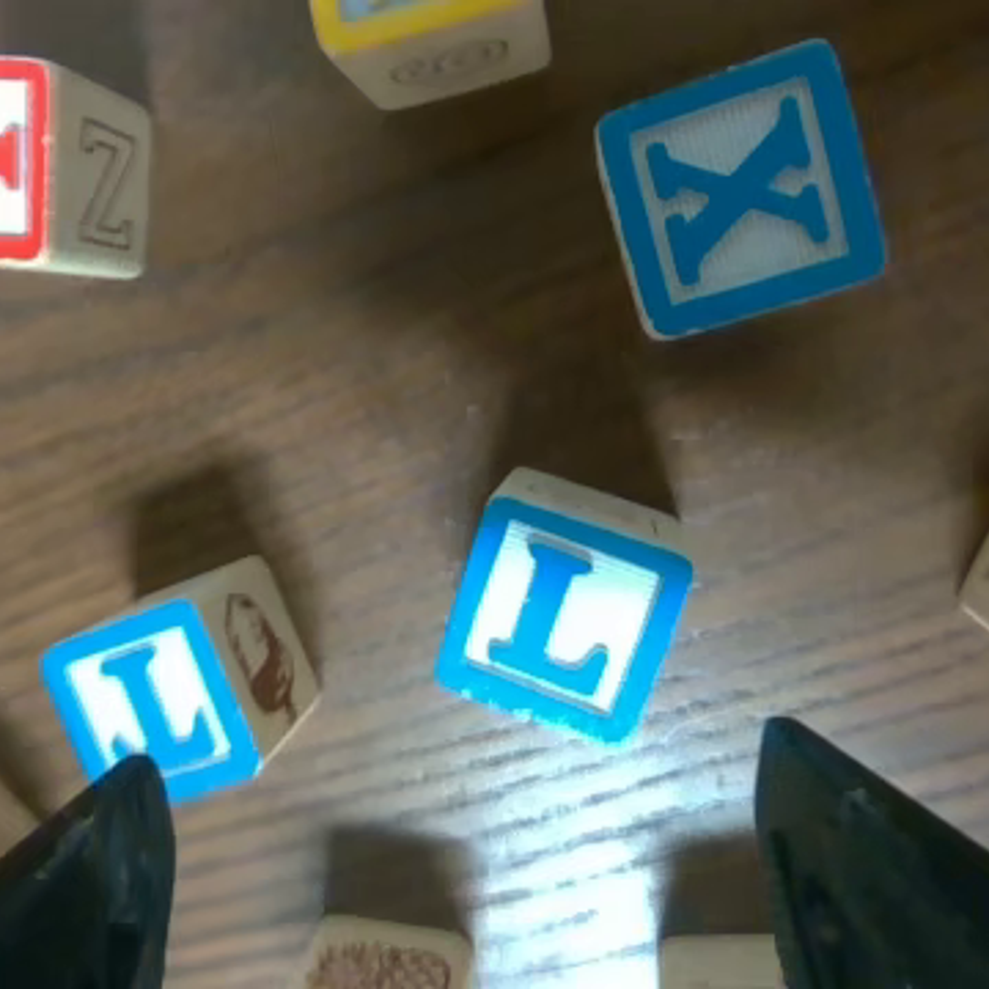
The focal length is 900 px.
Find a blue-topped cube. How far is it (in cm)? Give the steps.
Location: (729, 155)
Edges: (617, 229), (862, 154)
Apparent span = sqrt((862 - 617)^2 + (229 - 154)^2) = 256 px
True span: about 3.1 cm
Depth = focal length * true span / apparent span = 900 * 3.1 / 256 = 10.9 cm
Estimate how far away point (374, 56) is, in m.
0.12
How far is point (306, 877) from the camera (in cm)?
17.4
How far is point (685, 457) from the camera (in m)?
0.15
